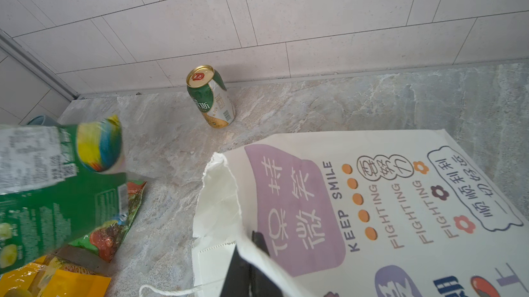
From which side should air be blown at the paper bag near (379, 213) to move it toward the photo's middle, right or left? Right.
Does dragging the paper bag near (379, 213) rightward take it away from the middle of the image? Yes.
